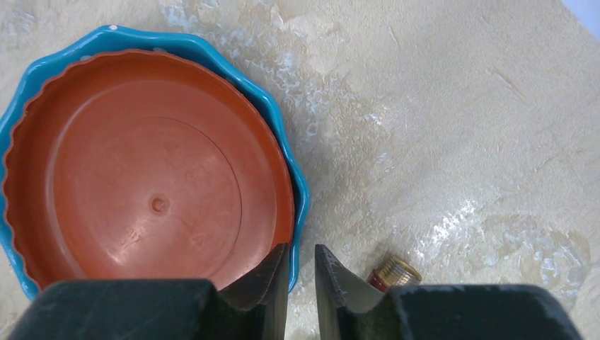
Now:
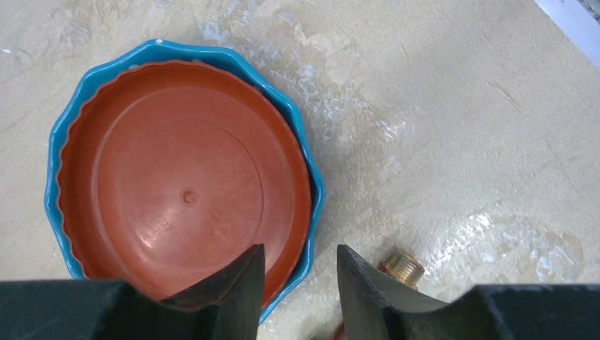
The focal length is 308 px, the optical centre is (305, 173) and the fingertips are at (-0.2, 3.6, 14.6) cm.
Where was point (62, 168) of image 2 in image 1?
[8, 177]
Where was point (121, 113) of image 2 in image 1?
[75, 112]
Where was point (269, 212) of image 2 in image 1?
[248, 220]
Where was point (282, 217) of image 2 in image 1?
[263, 225]
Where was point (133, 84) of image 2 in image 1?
[86, 78]
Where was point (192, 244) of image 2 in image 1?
[165, 257]
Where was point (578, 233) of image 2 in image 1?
[585, 231]
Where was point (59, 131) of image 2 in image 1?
[1, 135]
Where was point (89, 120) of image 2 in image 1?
[37, 120]
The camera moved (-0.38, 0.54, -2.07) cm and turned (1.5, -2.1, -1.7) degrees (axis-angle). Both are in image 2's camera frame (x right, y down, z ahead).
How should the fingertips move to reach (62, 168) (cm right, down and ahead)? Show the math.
In image 1: (8, 177)
Lens distortion: small
With the camera's turn undone = (8, 177) rotated by (-1.5, 2.1, 1.7) degrees = (29, 176)
Disparity in x = 29 - 62 = -33 px
Pixels from centre = 29 - 305 = -276 px
Depth = (focal length × move right - pixels from centre × move ahead) / disparity = (308 × (-0.38) - (-276) × (-2.07)) / (-33) = (-117.04 - 571.32) / (-33) = -688.36 / (-33) = 20.9 cm
Right of the camera ≈ -16.7 cm
Down from the camera ≈ -0.3 cm
From the fingertips = (right, down, depth) - fingertips = (-16.7, -0.3, 20.9) - (-0.2, 3.6, 14.6) = (-16.5, -3.9, 6.3) cm
If I closed now, would that point be between the fingertips? no
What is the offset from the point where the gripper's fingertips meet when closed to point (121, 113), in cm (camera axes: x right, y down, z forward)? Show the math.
In image 1: (75, 112)
Lens distortion: small
With the camera's turn undone = (75, 112) rotated by (-1.5, 2.1, 1.7) degrees = (95, 115)
Disparity in x = 95 - 121 = -26 px
Pixels from centre = 95 - 305 = -210 px
Depth = (focal length × move right - pixels from centre × move ahead) / disparity = (308 × (-0.38) - (-210) × (-2.07)) / (-26) = (-117.04 - 434.7) / (-26) = -551.74 / (-26) = 21.2 cm
Right of the camera ≈ -12.8 cm
Down from the camera ≈ -4.2 cm
From the fingertips = (right, down, depth) - fingertips = (-12.8, -4.2, 21.2) - (-0.2, 3.6, 14.6) = (-12.6, -7.8, 6.6) cm
If I closed now, would that point be between the fingertips? no
